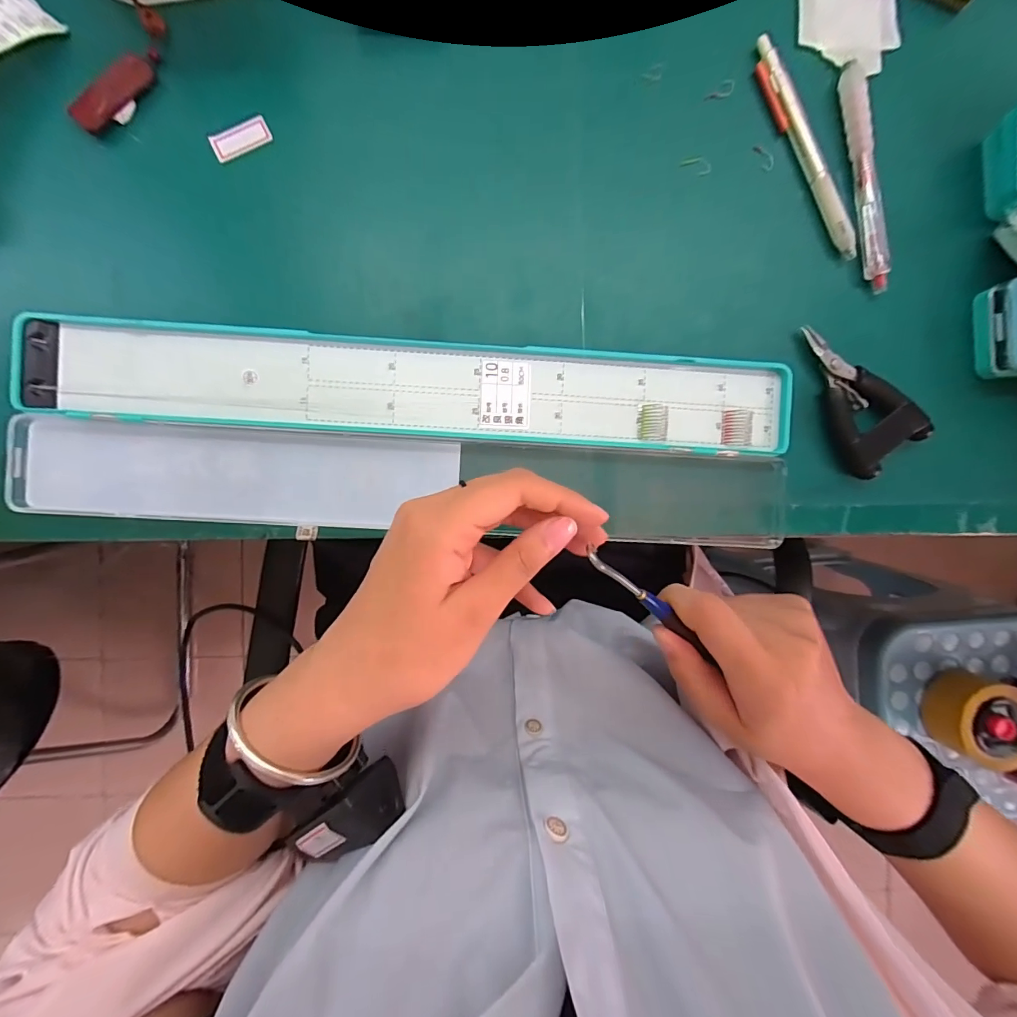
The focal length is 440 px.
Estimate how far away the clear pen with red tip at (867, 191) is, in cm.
27.0
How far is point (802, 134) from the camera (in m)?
0.27
